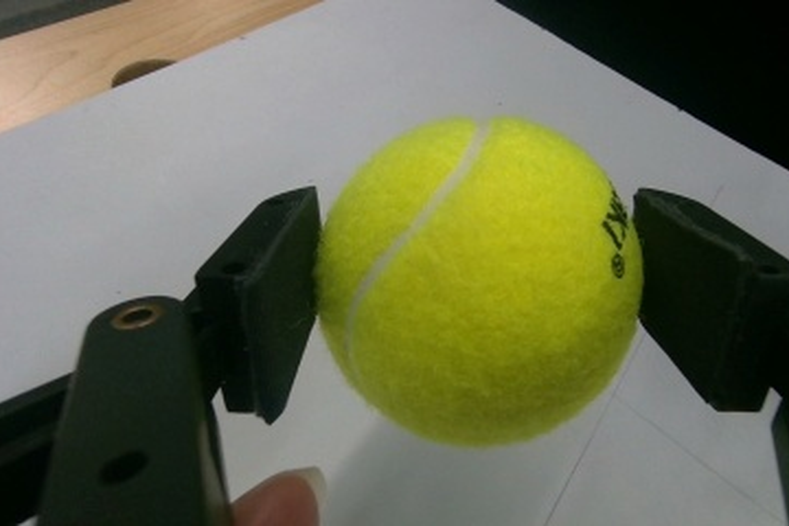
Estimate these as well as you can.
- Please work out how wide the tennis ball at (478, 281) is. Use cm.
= 6.6
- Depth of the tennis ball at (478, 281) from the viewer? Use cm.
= 8.3
